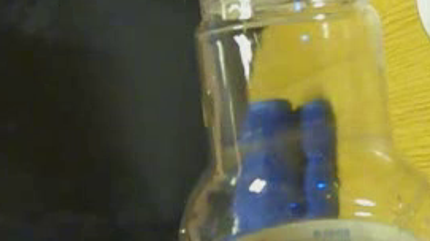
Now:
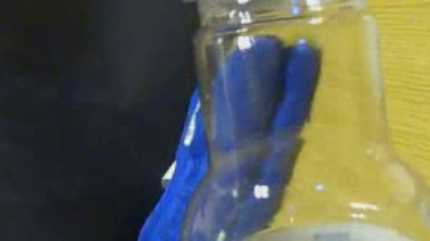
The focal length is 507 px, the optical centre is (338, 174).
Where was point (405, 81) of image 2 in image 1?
[419, 102]
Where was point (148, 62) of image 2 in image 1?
[175, 165]
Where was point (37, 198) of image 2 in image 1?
out of view
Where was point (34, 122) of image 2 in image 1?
out of view
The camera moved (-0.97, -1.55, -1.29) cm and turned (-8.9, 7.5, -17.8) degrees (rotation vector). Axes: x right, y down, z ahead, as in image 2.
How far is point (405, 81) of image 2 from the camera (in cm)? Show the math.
In image 1: (419, 102)
Lens distortion: too large to triangulate
Estimated depth: about 26.6 cm
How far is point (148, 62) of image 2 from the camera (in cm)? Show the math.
In image 1: (175, 165)
Lens distortion: too large to triangulate
Estimated depth: about 45.8 cm
